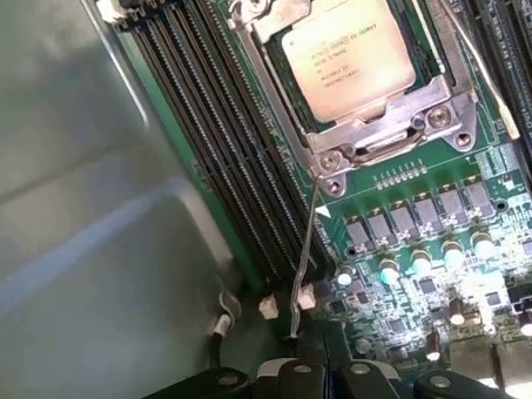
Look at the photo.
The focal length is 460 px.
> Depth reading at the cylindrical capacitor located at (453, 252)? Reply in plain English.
That's 19.1 cm.
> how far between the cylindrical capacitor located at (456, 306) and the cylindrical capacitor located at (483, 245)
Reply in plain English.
They're about 3.4 cm apart.
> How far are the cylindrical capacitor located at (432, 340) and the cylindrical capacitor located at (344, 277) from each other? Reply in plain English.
Estimated: 5.2 cm.
